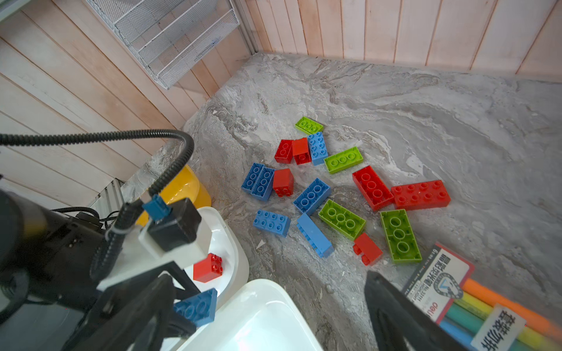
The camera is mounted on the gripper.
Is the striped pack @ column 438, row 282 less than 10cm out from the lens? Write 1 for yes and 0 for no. 0
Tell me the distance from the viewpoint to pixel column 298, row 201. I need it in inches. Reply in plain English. From the lens, pixel column 298, row 201 is about 14.1in away.
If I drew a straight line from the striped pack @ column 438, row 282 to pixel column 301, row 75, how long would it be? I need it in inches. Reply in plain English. From the striped pack @ column 438, row 282 to pixel column 301, row 75 it is 21.5in.
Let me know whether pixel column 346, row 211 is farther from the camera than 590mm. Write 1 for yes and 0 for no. 0
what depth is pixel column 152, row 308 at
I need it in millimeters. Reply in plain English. Relative to the camera, pixel column 152, row 308 sits at a depth of 76mm.
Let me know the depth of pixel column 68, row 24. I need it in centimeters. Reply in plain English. Looking through the camera, pixel column 68, row 24 is about 51.3cm away.
